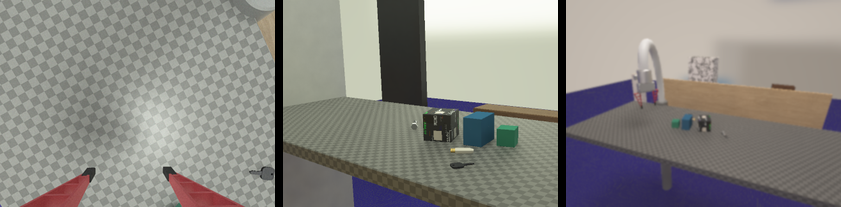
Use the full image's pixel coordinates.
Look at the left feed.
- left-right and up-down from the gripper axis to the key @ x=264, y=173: right: 9.4 inches, then down: 1.8 inches
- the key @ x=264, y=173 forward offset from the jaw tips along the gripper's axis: 4.1 inches
